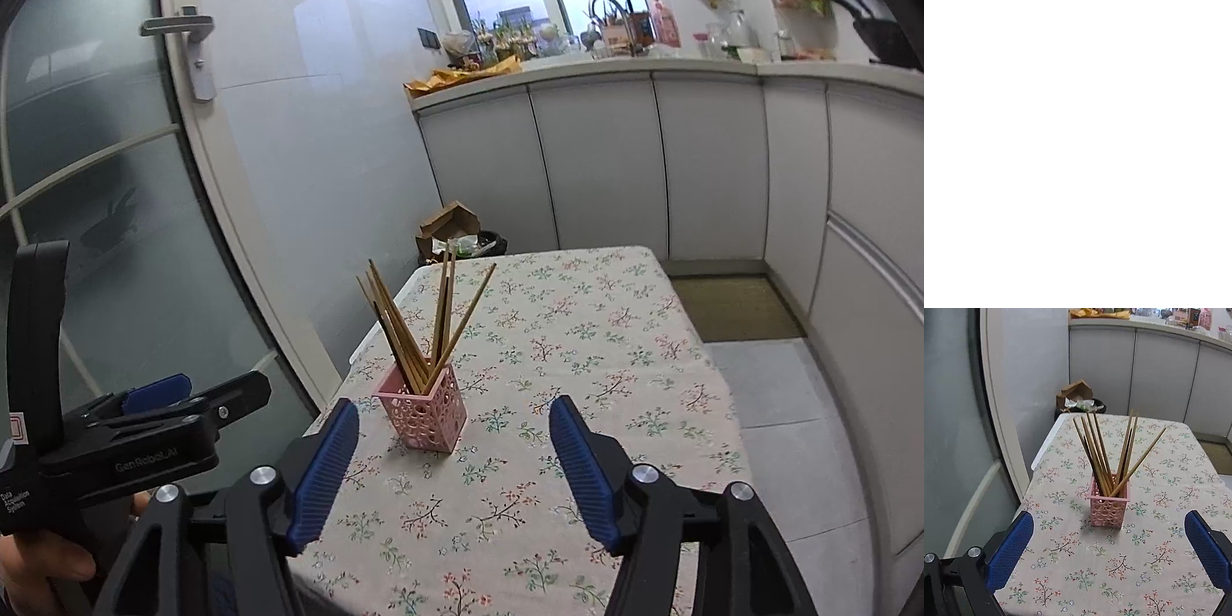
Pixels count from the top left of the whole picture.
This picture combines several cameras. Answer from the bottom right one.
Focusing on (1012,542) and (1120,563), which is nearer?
(1012,542)

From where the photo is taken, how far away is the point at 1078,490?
0.488m

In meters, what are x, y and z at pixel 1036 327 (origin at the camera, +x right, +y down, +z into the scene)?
(-0.196, -0.548, 0.612)

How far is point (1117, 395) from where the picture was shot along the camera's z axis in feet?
3.759

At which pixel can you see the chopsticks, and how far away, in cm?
(1103, 454), 36.4 cm

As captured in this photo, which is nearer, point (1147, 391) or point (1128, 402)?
point (1147, 391)

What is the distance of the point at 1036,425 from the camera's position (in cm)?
82.3

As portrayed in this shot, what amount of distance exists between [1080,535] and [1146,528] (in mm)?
149

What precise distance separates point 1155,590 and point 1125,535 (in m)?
0.136

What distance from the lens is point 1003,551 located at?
8.1 centimetres

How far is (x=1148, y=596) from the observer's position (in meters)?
0.257

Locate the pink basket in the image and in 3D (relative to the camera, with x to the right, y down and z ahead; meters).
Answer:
(1109, 505), at (0.058, 0.084, 0.346)

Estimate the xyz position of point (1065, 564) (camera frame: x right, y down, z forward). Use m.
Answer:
(-0.031, 0.198, 0.327)

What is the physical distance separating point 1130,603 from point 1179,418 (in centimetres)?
120.4

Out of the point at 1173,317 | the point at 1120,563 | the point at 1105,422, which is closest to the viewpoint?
the point at 1120,563

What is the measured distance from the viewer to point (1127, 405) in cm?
117.4

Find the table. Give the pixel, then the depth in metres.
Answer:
(1170,606), 0.232 metres

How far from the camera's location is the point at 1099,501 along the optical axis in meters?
0.349

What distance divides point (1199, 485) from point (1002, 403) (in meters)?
0.561

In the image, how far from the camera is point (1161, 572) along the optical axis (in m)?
0.290
